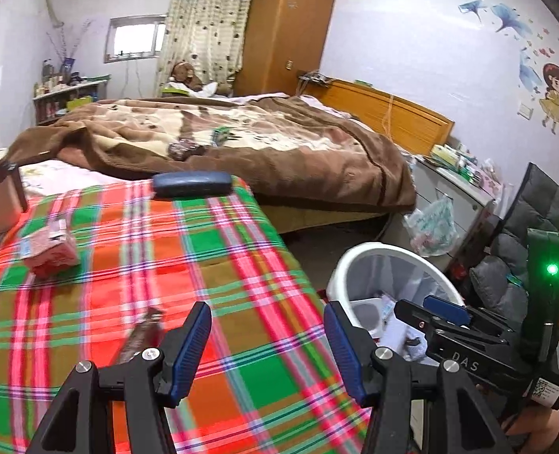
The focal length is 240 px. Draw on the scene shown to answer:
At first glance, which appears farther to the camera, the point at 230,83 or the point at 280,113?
the point at 230,83

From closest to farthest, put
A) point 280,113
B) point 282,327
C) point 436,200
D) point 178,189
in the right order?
1. point 282,327
2. point 178,189
3. point 436,200
4. point 280,113

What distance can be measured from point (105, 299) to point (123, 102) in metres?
1.608

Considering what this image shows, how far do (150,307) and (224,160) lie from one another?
55.6 centimetres

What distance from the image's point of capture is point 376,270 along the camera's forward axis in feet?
1.308

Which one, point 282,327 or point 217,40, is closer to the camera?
point 282,327

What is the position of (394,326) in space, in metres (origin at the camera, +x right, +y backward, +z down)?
(0.162, -0.291, 0.135)

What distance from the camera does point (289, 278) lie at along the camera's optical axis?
291 mm

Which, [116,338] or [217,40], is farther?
[217,40]

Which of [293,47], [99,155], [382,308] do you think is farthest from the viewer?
[293,47]

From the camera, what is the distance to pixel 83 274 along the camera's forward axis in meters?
0.218

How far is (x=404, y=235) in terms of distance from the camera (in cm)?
107.9

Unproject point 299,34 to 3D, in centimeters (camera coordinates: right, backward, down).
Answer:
(20.6, -170.6, -176.5)

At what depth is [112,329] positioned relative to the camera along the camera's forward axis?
0.181m

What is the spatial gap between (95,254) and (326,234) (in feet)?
3.752

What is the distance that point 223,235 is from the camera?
13.02 inches

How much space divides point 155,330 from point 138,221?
0.616 ft

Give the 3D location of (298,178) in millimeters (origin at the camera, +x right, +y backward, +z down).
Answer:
(59, -752, -152)

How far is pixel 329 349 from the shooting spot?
0.219 m

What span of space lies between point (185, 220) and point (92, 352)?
22.8 cm

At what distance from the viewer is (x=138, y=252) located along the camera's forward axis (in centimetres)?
27.1

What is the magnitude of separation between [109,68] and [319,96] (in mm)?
2157

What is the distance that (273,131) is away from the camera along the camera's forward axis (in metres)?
1.145
